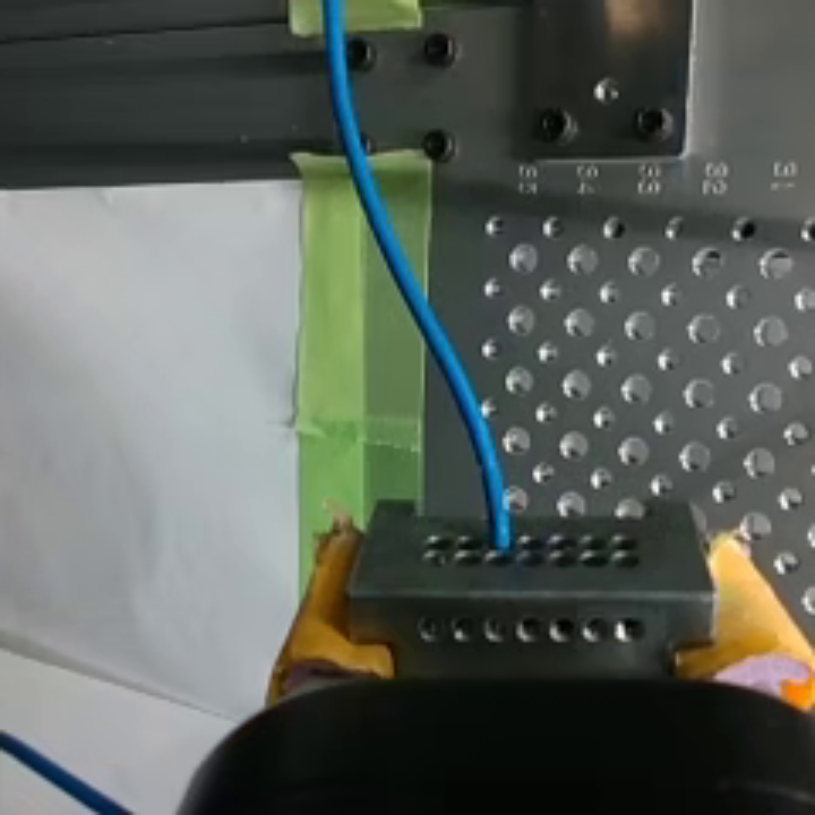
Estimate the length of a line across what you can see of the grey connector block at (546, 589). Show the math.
Physical span ~ 4.0 cm
Endpoints: (348, 589), (711, 589)
Apparent span = 711 - 348 = 363 px
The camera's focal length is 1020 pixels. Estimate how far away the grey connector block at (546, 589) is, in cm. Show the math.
Depth = focal length * physical span / apparent span = 1020 * 4.0 / 363 = 11.2 cm
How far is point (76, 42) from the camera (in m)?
0.398
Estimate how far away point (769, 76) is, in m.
0.298
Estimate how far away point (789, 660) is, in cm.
11.2
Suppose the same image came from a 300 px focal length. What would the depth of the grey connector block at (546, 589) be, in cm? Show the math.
Depth = focal length * physical span / apparent span = 300 * 4.0 / 363 = 3.3 cm
